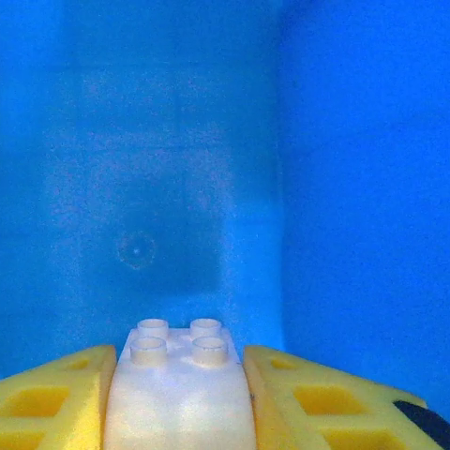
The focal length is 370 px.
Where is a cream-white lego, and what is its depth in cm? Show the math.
Position in the image: (179, 384)
Edges: (112, 384), (247, 384)
Apparent size = 247 − 112 = 135 px
Real size ≈ 2.9 cm
Depth = focal length × real size ÷ apparent size = 370 × 2.9 ÷ 135 = 7.9 cm
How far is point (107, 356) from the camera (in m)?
0.08
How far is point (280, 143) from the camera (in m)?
0.16
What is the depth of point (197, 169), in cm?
15.6
